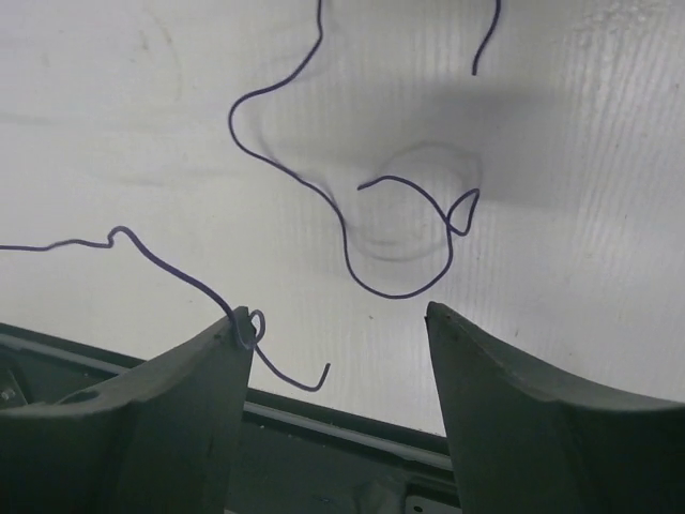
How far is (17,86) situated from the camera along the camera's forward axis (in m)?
0.262

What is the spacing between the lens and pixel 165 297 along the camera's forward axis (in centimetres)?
30.3

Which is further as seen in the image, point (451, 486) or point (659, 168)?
point (451, 486)

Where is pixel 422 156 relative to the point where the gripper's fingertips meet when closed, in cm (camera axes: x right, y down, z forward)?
(3.8, -6.6, 4.3)

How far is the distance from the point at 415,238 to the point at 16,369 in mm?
456

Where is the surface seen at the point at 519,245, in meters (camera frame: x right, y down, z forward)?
(0.082, -0.008, 0.195)

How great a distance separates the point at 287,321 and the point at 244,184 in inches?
3.60

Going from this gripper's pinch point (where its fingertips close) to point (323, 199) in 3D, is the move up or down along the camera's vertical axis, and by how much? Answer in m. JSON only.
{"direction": "up", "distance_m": 0.051}

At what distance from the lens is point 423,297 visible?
0.226 m

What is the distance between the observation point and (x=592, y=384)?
78mm

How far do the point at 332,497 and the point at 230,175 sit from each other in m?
0.262

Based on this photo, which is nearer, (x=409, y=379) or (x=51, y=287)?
(x=409, y=379)

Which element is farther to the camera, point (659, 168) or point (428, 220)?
point (428, 220)

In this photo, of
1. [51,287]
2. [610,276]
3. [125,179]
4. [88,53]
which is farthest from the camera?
[51,287]

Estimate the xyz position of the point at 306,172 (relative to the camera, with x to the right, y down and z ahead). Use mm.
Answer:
(-19, -47, 217)

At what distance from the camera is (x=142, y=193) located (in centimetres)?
26.5

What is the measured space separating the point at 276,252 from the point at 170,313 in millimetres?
116

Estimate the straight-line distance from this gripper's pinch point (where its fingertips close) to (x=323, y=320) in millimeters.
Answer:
111

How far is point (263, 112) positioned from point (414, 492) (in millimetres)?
271

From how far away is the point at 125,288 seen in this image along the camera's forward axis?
315 mm

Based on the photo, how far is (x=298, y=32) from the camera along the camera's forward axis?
18.7 centimetres

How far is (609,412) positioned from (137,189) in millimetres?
279

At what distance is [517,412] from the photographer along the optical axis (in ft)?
0.240

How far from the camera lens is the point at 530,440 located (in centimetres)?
6.8

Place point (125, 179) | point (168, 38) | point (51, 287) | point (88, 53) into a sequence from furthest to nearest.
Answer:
1. point (51, 287)
2. point (125, 179)
3. point (88, 53)
4. point (168, 38)

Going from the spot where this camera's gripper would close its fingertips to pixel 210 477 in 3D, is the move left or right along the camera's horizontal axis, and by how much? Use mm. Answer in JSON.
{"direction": "left", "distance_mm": 31}

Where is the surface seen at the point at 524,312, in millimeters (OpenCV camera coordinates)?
(91, 25, 209)
